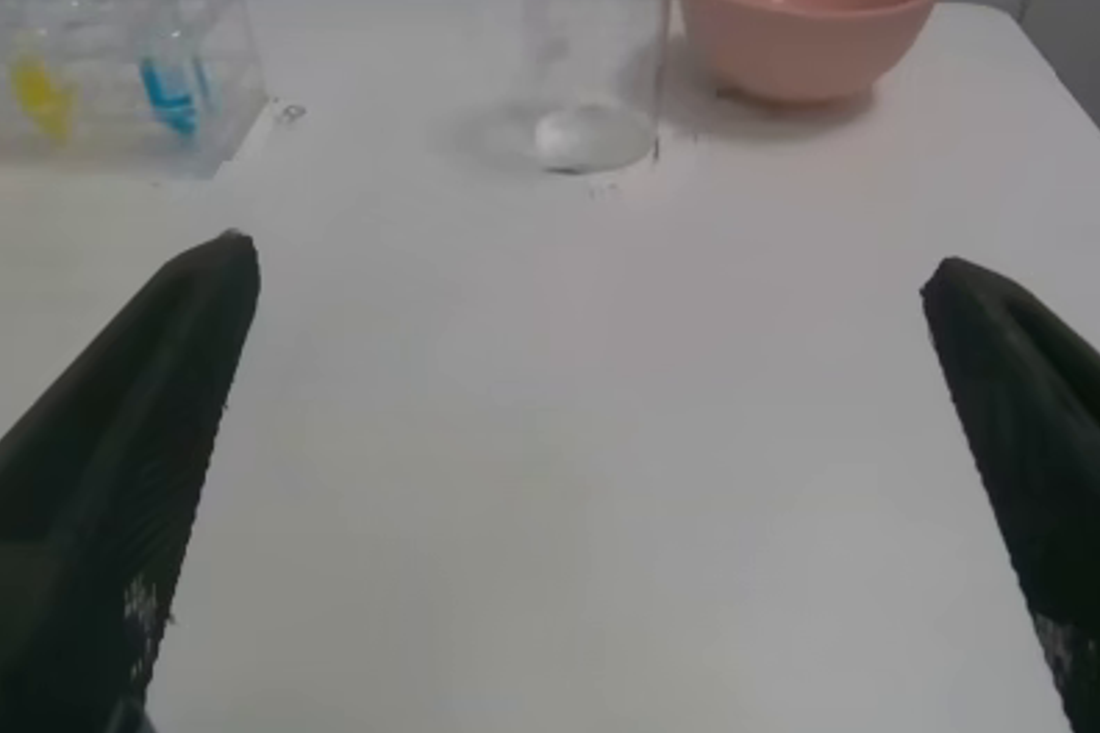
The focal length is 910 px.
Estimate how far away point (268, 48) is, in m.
0.608
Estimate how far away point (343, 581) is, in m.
0.300
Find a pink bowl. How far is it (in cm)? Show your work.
Location: (795, 40)
Opposite edges: (684, 13), (929, 13)
Span in pixels = 929 - 684 = 245 px
True span ≈ 12.6 cm
Distance = focal length · true span / span in pixels = 910 · 12.6 / 245 = 46.8 cm
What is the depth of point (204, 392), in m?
0.103
